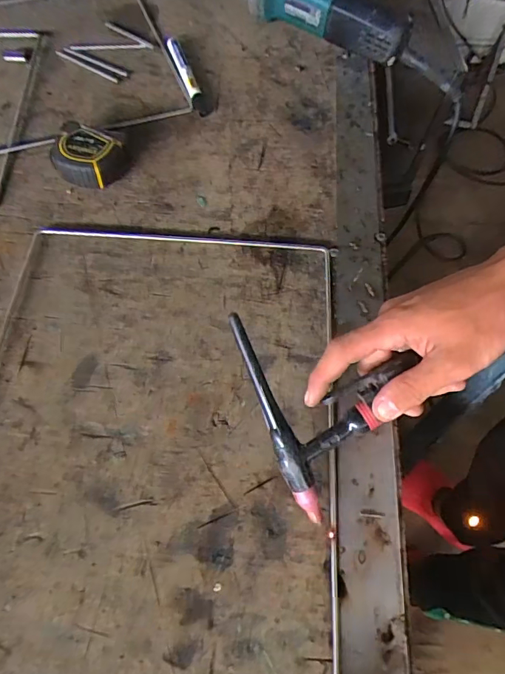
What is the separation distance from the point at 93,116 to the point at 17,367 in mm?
330

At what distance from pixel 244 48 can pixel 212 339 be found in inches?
17.25

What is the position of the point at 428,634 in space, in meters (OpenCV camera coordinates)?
(0.378, 0.640, 0.967)

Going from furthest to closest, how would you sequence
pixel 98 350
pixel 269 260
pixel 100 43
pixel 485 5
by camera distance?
pixel 485 5
pixel 100 43
pixel 269 260
pixel 98 350

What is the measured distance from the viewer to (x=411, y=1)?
2.900 feet

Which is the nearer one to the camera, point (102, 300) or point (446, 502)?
point (102, 300)

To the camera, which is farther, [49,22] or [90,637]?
[49,22]

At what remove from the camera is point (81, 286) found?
433mm

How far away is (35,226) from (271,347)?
274 millimetres

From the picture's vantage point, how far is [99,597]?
322 millimetres

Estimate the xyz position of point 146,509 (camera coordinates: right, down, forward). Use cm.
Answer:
(-8.2, 13.4, 34.9)

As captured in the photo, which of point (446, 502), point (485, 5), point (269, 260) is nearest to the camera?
point (269, 260)

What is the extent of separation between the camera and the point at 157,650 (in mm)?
310

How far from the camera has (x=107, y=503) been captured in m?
0.35

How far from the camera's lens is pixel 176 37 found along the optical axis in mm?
602

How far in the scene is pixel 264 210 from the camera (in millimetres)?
486

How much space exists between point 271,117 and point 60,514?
0.48 metres

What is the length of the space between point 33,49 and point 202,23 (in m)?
0.23

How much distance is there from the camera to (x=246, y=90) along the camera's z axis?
0.57m

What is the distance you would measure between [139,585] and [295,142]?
0.48 m

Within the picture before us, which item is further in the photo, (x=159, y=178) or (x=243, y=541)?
(x=159, y=178)

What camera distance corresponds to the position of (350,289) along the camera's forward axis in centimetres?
44.6

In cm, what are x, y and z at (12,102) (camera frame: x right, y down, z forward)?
(-29.1, -28.5, 54.5)
